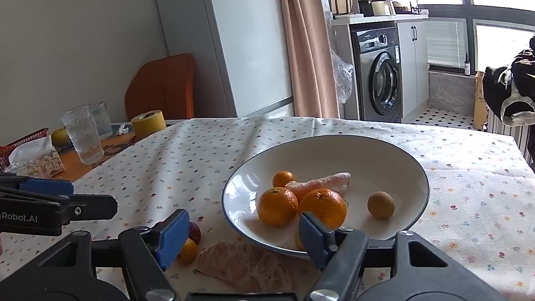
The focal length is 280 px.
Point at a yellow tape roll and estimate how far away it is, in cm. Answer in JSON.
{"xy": [145, 124], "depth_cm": 62.2}
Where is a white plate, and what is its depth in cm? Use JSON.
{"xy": [377, 165], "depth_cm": 29.3}
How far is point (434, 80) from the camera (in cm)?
214.5
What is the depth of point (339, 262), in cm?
7.1
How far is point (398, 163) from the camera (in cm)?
27.1
